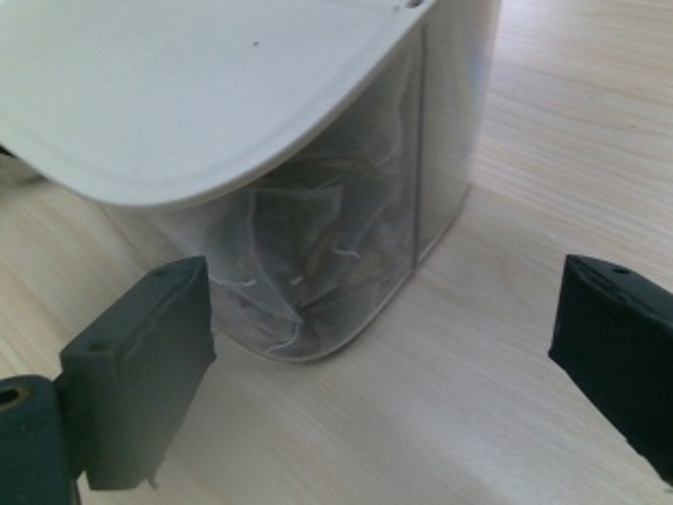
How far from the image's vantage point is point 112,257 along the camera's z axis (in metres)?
0.24

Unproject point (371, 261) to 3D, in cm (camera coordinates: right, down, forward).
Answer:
(1.3, 0.3, 16.5)

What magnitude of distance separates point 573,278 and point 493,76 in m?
0.25

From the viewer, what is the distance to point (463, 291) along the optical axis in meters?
0.20

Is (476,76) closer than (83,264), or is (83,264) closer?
(476,76)

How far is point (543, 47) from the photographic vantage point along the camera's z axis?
30.9cm

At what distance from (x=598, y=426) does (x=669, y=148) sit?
0.16 m

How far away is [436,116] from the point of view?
0.493 ft

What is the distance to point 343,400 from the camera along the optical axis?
17.8 centimetres

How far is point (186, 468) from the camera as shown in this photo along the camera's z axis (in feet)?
0.56

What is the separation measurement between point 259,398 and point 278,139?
0.386ft

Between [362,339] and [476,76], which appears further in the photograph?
[362,339]

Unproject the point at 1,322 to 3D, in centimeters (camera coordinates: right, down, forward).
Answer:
(-16.5, 3.5, 22.6)

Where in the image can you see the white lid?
(184,89)

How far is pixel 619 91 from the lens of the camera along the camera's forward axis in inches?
10.59

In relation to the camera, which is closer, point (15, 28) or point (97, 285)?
point (15, 28)

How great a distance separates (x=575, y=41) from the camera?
30.8cm

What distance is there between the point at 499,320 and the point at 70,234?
23.2cm
